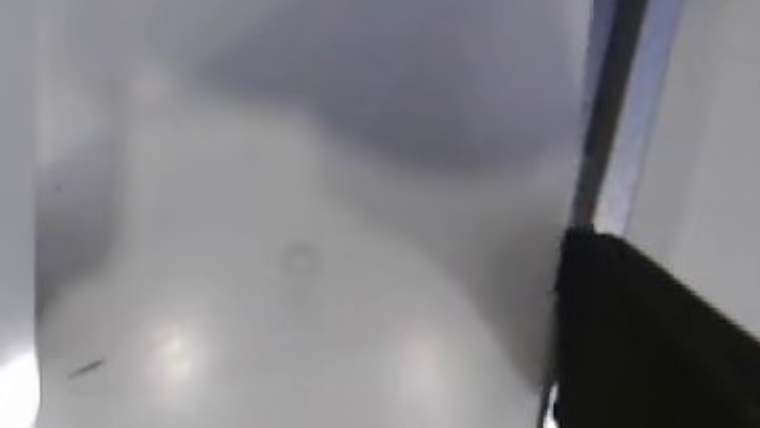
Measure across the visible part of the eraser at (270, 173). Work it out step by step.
Actual span: about 6.2 cm
Endpoints: (36, 171), (573, 177)
Apparent span = sqrt((573 - 36)^2 + (177 - 171)^2) = 537 px
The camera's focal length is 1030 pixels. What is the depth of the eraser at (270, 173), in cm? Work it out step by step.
Distance = focal length * actual span / apparent span = 1030 * 6.2 / 537 = 11.9 cm
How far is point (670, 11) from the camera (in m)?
0.144
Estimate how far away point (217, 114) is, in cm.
11.8
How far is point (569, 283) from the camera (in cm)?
11.8
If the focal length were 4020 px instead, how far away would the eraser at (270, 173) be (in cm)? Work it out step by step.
Distance = focal length * actual span / apparent span = 4020 * 6.2 / 537 = 46.4 cm
